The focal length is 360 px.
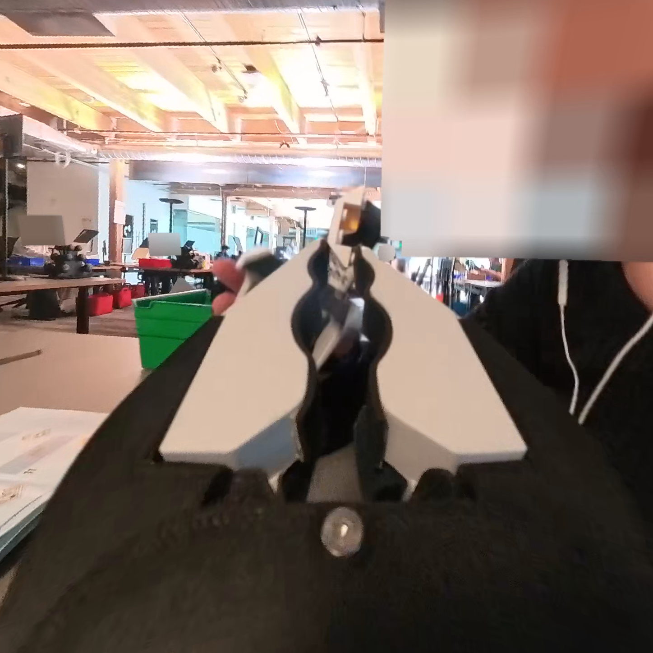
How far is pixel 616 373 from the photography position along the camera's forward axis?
24.4cm

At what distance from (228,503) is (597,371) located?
0.286 meters

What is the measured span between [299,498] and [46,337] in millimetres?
685

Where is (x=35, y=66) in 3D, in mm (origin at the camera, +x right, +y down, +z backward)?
(-3872, -3516, -4702)

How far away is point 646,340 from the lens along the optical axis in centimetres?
23.4

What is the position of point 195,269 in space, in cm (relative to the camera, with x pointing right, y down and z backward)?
(-162.2, -76.9, -461.0)

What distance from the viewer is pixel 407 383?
0.078m

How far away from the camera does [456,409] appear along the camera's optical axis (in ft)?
0.238

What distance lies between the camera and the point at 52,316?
503.4 cm

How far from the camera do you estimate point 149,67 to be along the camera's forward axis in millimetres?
3939

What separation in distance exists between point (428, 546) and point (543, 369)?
0.304m

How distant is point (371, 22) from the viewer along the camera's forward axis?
3100 mm

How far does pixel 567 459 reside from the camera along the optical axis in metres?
0.064

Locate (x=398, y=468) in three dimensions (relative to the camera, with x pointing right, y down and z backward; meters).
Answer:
(0.016, 0.029, -0.079)

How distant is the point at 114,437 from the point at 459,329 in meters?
0.077

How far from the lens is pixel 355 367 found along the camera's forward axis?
0.261 meters

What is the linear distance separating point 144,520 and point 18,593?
0.055 ft
